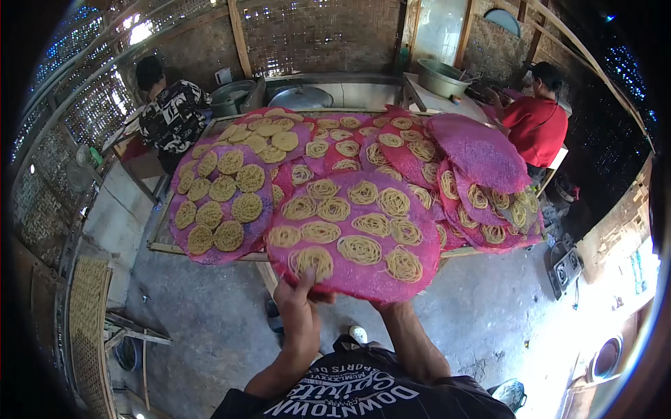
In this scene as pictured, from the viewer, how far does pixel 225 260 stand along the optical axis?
0.415m

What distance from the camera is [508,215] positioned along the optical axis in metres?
0.447

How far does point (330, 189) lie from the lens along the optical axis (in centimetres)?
51.1

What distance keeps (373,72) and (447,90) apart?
24.50 inches

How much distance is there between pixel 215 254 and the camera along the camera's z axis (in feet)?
1.378

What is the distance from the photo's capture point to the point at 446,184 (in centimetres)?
49.4

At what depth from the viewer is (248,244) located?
1.445 feet

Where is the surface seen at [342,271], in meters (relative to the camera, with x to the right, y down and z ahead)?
(0.008, 0.102, 0.324)

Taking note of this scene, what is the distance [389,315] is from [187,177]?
631mm

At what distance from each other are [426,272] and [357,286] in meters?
0.137

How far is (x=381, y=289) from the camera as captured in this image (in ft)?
0.995

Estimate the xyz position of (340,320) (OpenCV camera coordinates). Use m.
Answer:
(0.023, 0.717, 1.212)

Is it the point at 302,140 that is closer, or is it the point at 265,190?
the point at 265,190

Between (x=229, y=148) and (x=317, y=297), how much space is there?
1.529 ft

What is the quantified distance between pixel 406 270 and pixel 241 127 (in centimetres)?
63.4

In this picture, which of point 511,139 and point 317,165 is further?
point 511,139

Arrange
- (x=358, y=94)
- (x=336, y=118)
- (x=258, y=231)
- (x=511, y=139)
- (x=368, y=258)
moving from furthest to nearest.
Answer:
(x=358, y=94) → (x=511, y=139) → (x=336, y=118) → (x=258, y=231) → (x=368, y=258)

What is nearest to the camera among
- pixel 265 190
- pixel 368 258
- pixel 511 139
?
pixel 368 258

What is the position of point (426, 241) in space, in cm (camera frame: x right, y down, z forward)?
(18.5, 7.3, 41.3)

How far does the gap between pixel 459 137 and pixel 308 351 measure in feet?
2.082

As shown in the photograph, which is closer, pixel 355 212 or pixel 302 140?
pixel 355 212

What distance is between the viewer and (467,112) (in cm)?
106.8

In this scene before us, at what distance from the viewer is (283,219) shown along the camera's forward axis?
451 mm
